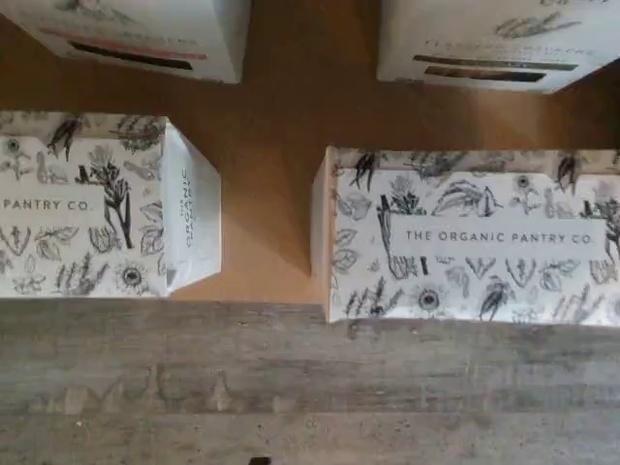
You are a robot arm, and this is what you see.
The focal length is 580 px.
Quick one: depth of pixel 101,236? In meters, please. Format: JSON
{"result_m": 0.202}

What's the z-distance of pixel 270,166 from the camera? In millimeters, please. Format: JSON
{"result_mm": 390}

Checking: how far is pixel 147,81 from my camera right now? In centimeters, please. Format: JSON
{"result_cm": 38.3}

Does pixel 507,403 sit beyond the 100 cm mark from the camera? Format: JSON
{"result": false}

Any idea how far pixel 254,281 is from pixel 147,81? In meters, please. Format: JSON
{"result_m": 0.148}

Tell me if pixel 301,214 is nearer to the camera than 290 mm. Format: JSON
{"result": false}

